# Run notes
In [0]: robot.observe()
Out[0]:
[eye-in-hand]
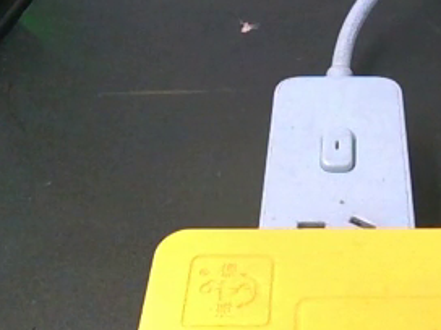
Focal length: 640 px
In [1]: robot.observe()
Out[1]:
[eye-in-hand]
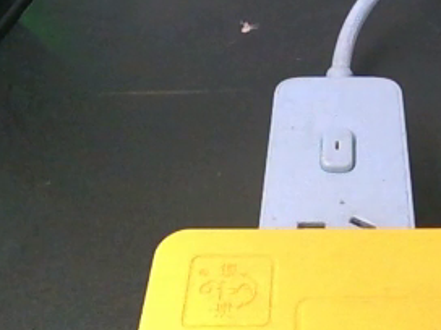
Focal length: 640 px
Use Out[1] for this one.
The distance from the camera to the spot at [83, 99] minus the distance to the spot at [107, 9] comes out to -4.8 cm.
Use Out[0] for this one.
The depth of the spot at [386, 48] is 27.3 cm.
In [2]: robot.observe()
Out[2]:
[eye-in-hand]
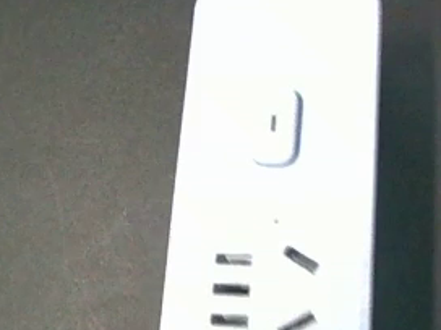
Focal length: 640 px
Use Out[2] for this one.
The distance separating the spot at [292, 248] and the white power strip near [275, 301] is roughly 1.2 cm.
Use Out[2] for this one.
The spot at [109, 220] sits 17.4 cm from the camera.
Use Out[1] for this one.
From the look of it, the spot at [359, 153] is 18.9 cm from the camera.
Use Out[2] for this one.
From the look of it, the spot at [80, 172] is 18.1 cm from the camera.
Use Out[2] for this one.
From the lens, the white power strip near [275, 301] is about 13.0 cm away.
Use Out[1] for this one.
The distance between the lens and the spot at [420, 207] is 20.7 cm.
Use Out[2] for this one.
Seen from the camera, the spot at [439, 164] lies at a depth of 15.7 cm.
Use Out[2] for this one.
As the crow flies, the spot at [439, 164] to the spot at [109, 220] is 8.8 cm.
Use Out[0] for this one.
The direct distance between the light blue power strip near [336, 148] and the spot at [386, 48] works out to 10.3 cm.
